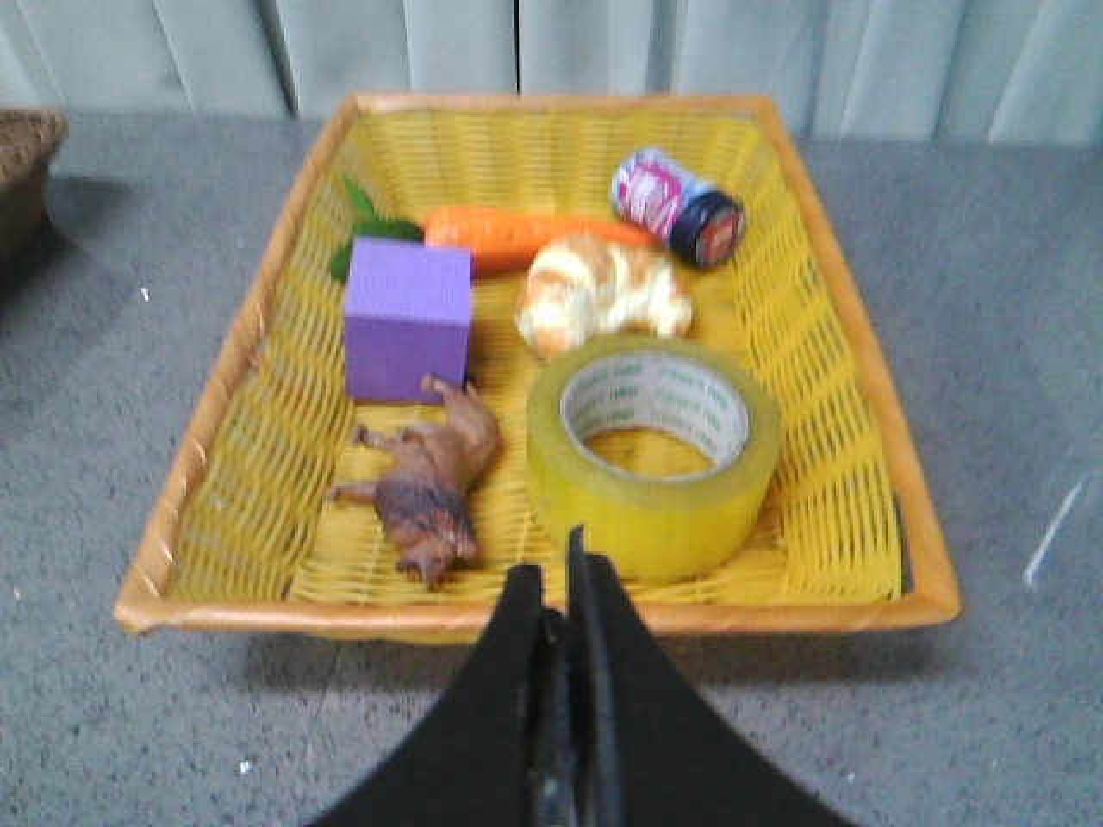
Question: Reading the photo left to right like a line of English text, do you come to the yellow basket near (247, 550) after or before the photo's centre?
Answer: Before.

Question: Ignoring the half of the frame that the part of the yellow basket near (247, 550) is missing from, which half remains to look at, right or left?
Answer: Left.

